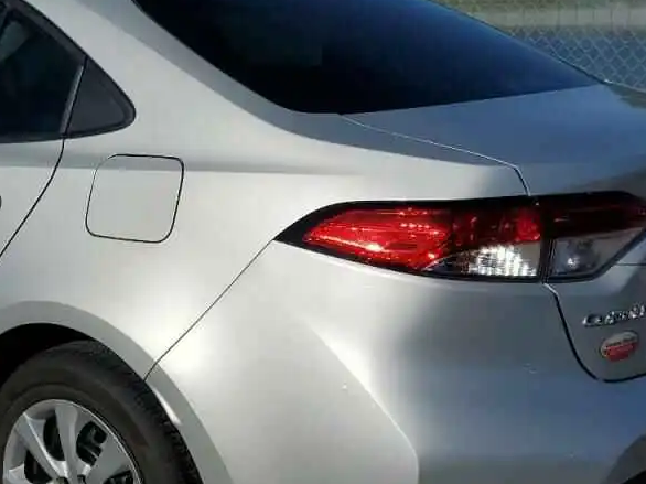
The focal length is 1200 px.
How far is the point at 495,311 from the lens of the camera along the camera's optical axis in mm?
2271

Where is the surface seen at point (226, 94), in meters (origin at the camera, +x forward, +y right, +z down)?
(2.61, -0.21, -0.32)

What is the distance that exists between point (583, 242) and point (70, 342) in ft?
3.74

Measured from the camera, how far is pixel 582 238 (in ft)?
7.69

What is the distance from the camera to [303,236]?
91.8 inches

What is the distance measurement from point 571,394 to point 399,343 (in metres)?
0.35

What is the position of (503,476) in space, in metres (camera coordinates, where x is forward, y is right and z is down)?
(2.27, 0.33, 0.44)

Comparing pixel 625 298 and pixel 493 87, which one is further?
pixel 493 87

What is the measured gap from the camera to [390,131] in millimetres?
2477

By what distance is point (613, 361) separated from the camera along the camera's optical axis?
2.39m

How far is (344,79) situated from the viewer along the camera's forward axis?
2.79m

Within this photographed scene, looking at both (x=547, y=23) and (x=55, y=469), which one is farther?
(x=547, y=23)

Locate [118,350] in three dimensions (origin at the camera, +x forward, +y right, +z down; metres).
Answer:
(2.50, -0.43, 0.23)

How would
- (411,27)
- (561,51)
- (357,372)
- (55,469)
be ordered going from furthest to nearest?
1. (561,51)
2. (411,27)
3. (55,469)
4. (357,372)

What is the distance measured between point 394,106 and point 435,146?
32 cm

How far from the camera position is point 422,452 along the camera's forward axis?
2235mm

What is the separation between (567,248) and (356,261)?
397mm

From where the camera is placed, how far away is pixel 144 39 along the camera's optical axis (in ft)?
9.12

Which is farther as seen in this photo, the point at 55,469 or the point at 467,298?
the point at 55,469

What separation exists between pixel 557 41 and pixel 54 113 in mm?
7228

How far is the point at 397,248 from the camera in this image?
7.51 ft

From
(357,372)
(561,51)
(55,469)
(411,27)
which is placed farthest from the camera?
(561,51)

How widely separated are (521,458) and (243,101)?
3.07ft
